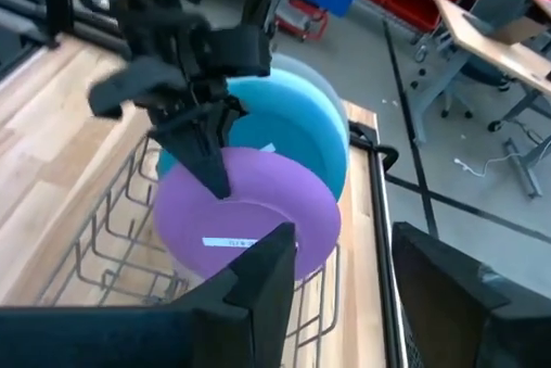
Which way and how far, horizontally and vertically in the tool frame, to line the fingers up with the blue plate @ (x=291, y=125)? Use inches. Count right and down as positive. (-1.4, 1.7)
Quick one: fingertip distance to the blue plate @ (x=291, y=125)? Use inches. 14.0
